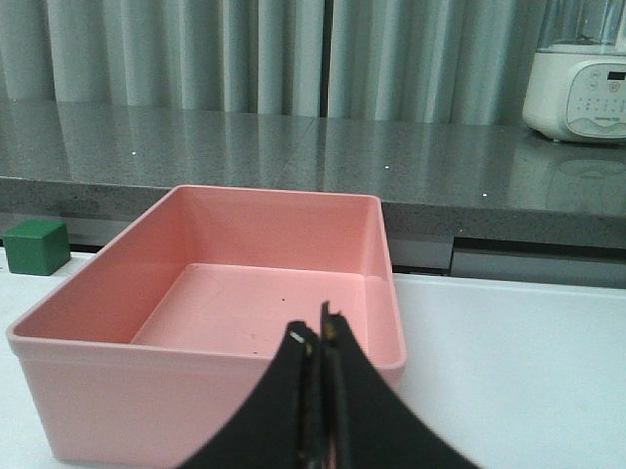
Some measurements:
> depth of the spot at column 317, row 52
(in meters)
Roughly 1.115m.
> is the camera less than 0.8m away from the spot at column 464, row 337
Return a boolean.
true
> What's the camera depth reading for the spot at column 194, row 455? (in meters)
0.065m or so.
